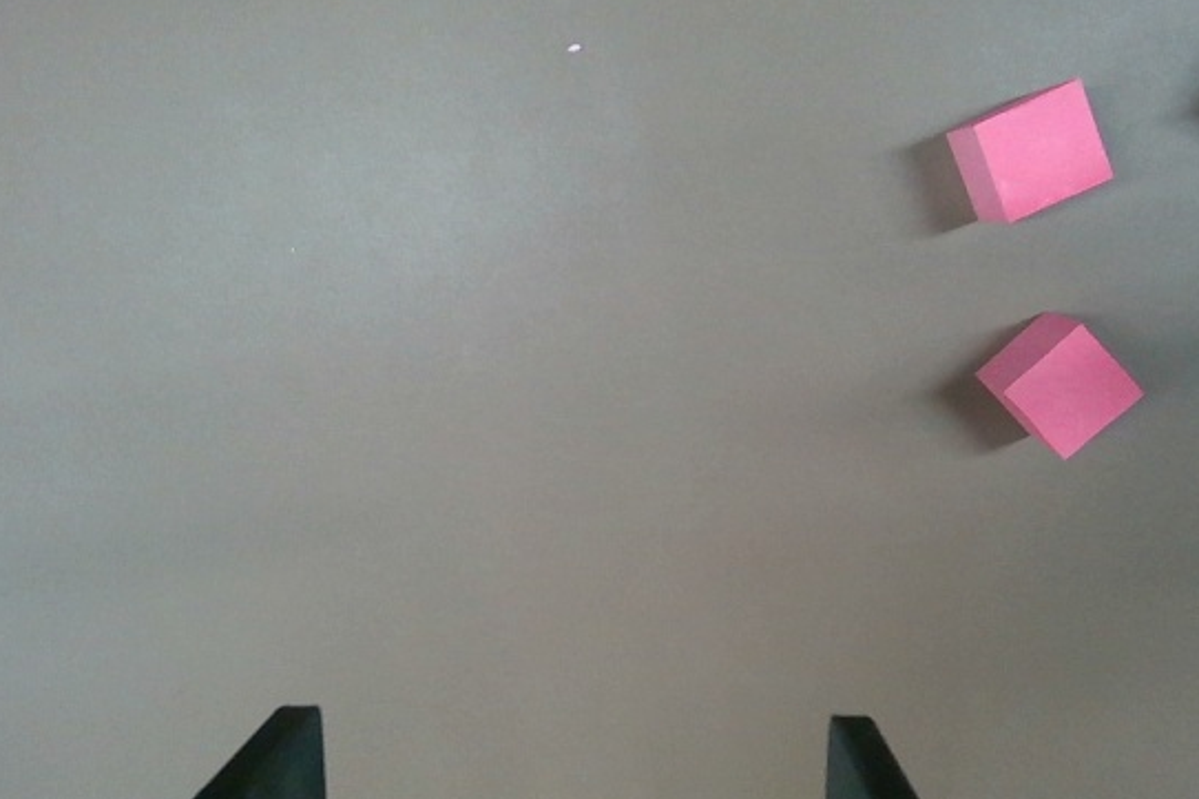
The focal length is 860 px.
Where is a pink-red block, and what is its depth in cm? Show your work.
Pixel: (1058, 381)
Opposite edges: (1018, 337), (1101, 429)
Apparent size = sqrt((1101 - 1018)^2 + (429 - 337)^2) = 124 px
Physical size: about 7.6 cm
Depth = focal length * physical size / apparent size = 860 * 7.6 / 124 = 52.7 cm
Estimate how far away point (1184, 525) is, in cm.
58.5
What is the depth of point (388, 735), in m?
0.679
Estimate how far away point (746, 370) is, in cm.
58.3
